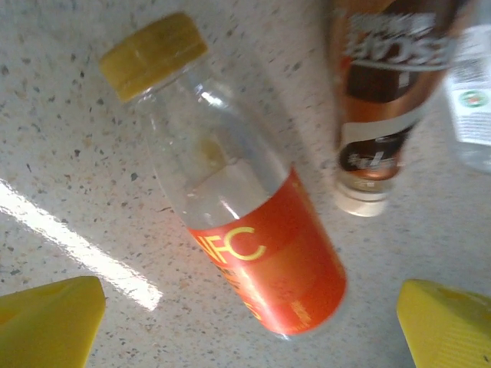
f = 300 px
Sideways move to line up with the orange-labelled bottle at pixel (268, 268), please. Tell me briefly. I'd say 0.8 cm right.
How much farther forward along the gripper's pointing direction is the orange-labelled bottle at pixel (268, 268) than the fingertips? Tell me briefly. Approx. 2.9 cm.
